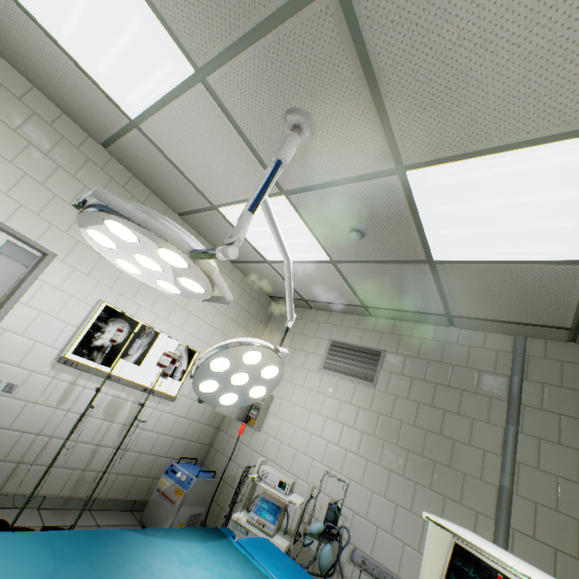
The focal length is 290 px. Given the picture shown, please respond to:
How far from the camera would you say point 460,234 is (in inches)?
84.2

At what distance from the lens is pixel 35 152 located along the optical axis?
2.62m

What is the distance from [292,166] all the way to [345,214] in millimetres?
594

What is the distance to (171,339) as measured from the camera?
3.62 meters

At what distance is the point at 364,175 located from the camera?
6.68ft

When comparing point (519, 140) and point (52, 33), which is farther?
point (52, 33)

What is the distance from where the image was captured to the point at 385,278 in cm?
304

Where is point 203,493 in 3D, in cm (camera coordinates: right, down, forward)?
(-99, 234, 332)

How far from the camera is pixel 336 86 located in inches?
62.1

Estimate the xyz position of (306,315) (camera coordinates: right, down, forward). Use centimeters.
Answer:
(27, 42, 471)

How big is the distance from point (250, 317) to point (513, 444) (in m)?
3.53

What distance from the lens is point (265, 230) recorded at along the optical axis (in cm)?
316

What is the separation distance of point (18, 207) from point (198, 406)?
3.04m

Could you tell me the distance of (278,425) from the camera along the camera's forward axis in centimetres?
392

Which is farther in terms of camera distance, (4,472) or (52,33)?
(4,472)

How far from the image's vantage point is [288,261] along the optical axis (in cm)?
220

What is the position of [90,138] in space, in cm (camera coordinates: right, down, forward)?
(-201, -152, 292)

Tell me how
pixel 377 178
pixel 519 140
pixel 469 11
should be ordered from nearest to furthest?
pixel 469 11 < pixel 519 140 < pixel 377 178

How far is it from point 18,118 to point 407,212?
3.38 meters

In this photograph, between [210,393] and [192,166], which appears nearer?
[210,393]

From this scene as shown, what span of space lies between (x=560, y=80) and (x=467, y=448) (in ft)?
9.49

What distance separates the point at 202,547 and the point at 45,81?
3670 mm

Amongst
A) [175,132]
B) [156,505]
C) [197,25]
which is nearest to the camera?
[197,25]
